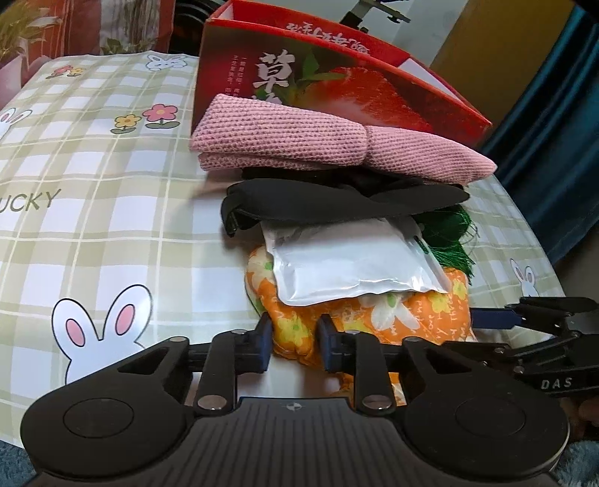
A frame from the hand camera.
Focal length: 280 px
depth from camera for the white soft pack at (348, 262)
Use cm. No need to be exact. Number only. 18
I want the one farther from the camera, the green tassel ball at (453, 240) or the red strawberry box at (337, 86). green tassel ball
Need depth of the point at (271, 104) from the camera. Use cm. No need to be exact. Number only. 19
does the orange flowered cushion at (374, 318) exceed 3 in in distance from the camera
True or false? true
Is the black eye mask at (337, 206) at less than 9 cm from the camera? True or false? false
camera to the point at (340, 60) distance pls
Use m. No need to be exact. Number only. 0.18
